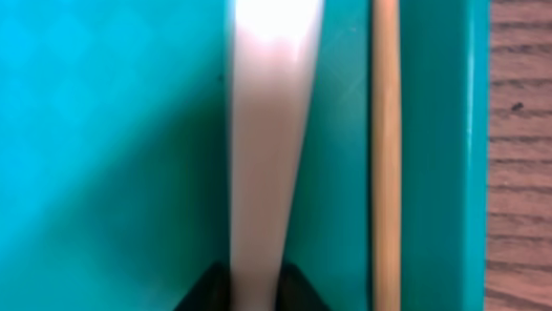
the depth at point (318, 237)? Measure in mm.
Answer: 99 mm, roughly.
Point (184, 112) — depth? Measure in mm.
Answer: Its depth is about 97 mm.
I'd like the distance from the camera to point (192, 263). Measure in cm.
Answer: It's 10.0 cm away.
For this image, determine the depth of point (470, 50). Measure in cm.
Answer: I'd estimate 7.6 cm.
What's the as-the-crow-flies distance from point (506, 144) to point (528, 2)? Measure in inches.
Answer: Roughly 1.5 in in a straight line.
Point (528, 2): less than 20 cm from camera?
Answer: yes
